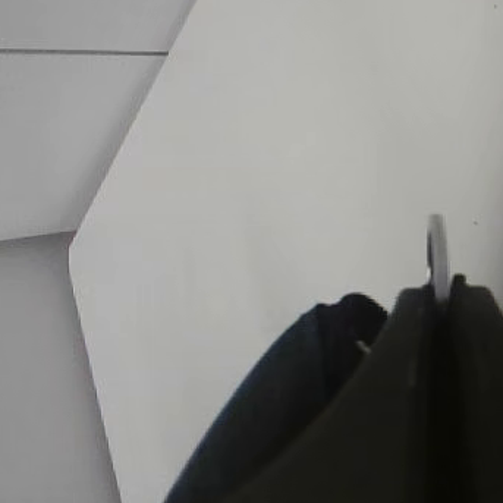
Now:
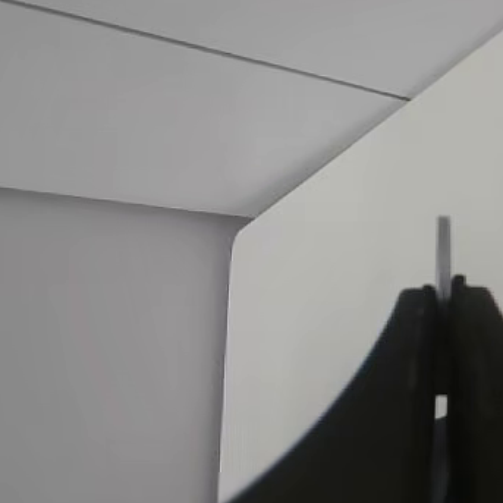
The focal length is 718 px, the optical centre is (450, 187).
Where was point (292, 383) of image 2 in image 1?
[155, 390]
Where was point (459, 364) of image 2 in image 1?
on the gripper
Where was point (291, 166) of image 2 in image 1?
[81, 162]
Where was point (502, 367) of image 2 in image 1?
on the gripper
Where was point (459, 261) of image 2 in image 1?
[256, 214]
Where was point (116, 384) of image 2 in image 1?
out of view
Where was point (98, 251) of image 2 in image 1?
out of view
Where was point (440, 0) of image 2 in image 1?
out of view
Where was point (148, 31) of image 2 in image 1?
out of view
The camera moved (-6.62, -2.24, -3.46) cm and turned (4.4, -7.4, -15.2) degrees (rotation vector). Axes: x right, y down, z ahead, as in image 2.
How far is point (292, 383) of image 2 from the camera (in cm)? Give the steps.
Match in image 1: (155, 390)
Lens distortion: small
Corrected for the turn = (155, 390) rotated by (-4.4, 7.4, 15.2) degrees = (205, 368)
Disparity in x = 205 - 292 = -87 px
Pixels from centre = 205 - 450 = -245 px
Depth = (focal length · move right - pixels from centre · move ahead) / disparity = (718 · (-6.62) - (-245) · (-3.46)) / (-87) = (-4753.16 - 847.7) / (-87) = -5600.86 / (-87) = 64.4 cm
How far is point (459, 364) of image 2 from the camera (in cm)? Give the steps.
Match in image 1: it moves with the camera, so can't triangulate
Depth ≈ 9.5 cm
